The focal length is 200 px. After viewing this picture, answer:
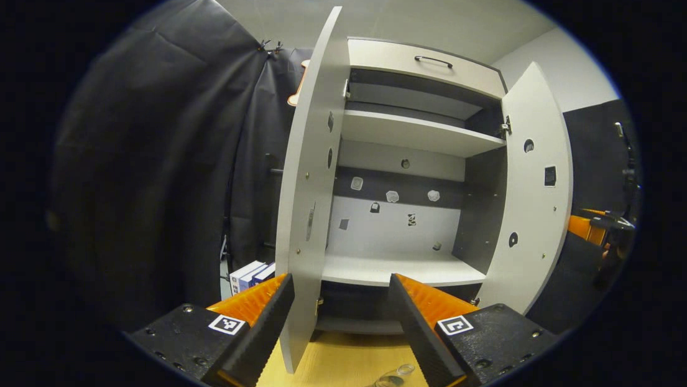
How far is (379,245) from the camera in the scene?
0.70 meters

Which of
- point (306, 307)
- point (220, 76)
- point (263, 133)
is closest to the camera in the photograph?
point (306, 307)

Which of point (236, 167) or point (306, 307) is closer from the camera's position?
point (306, 307)

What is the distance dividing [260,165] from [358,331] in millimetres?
745

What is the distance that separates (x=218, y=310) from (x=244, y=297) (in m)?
0.02

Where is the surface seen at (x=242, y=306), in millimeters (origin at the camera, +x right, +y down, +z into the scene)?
(-59, 75, 87)

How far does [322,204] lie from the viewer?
12.69 inches

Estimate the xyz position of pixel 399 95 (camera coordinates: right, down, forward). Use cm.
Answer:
(18.6, -36.8, 56.9)

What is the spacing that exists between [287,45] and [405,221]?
110.8cm

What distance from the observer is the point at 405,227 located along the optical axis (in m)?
0.69

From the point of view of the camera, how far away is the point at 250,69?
62.7cm

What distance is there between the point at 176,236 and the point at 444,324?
723 mm

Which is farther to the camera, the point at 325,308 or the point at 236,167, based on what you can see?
the point at 236,167

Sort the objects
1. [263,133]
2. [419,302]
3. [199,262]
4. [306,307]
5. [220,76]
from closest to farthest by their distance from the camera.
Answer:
[419,302] < [306,307] < [220,76] < [199,262] < [263,133]

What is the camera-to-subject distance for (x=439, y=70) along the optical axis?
0.40 metres

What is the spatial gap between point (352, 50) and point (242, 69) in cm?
47.3

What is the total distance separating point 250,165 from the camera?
72.2cm

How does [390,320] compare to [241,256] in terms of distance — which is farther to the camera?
[241,256]

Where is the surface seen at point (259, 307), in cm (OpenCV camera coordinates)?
(-4.9, 7.6, 9.2)

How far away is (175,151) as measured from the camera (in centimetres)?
40.6

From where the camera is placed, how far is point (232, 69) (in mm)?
518

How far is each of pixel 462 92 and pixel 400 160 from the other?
351mm

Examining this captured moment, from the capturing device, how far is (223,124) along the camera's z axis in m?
0.58
